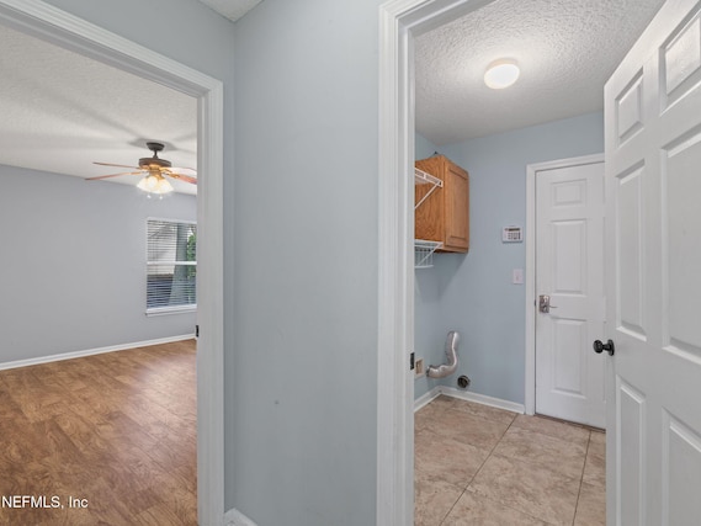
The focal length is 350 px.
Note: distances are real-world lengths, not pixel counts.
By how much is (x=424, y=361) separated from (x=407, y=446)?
1.99m

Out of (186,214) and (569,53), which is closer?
(569,53)

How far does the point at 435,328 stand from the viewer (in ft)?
10.5

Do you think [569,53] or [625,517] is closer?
[625,517]

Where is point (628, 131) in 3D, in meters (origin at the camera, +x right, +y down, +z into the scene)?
(0.95, -0.45, 1.20)

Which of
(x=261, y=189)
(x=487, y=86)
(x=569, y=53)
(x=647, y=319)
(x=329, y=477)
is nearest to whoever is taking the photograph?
(x=647, y=319)

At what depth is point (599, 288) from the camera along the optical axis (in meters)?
2.65

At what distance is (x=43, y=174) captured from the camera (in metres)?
4.21

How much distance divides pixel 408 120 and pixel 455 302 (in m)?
2.42

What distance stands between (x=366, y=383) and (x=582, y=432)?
237cm

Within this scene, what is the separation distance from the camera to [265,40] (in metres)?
1.48

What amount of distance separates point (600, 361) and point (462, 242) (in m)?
1.36

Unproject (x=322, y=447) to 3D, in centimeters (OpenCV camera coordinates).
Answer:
(-10, 68, 126)

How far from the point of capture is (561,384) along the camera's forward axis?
9.16 feet

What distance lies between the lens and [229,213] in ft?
5.21

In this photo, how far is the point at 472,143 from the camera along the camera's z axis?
314 centimetres

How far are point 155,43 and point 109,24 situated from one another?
16cm

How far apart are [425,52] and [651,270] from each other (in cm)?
153

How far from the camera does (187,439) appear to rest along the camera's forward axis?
2457 mm

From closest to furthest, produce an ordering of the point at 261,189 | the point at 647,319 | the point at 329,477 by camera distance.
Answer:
the point at 647,319, the point at 329,477, the point at 261,189

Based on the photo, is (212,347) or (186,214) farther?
(186,214)

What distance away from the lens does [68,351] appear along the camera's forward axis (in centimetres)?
440

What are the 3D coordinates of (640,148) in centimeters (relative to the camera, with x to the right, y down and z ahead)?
(91, -36, 110)
